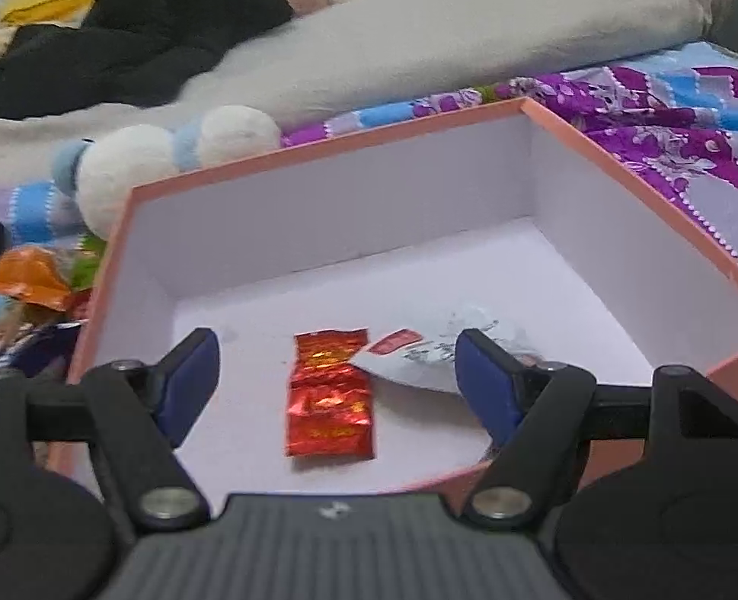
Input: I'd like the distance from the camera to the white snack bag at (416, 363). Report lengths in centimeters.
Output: 33.1 cm
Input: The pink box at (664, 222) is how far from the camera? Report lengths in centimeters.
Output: 29.7 cm
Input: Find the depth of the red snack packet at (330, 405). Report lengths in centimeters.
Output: 36.2 cm
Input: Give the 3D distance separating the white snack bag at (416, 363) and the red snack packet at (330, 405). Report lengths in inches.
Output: 2.7 in
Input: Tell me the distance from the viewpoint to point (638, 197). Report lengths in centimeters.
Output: 31.8 cm
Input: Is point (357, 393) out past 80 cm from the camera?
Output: nope
